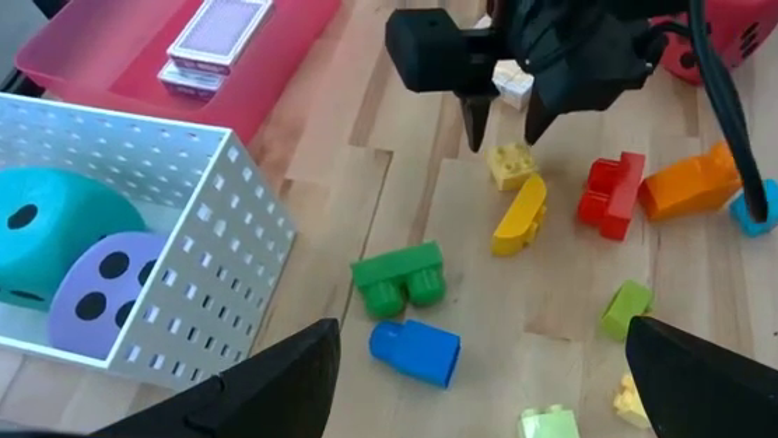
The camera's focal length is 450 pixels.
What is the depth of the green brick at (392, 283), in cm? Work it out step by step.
Physical size: about 5.8 cm
Edges: (361, 292), (441, 269)
Size in the image = sqrt((441 - 361)^2 + (292 - 269)^2) = 83 px
Depth = focal length * physical size / size in the image = 450 * 5.8 / 83 = 31.4 cm
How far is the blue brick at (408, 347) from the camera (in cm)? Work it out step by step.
Physical size: about 6.0 cm
Edges: (371, 335), (455, 363)
Size in the image = sqrt((455 - 371)^2 + (363 - 335)^2) = 89 px
Depth = focal length * physical size / size in the image = 450 * 6.0 / 89 = 30.3 cm
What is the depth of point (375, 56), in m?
0.45
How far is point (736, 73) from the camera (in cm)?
43.1
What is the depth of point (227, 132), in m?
0.26
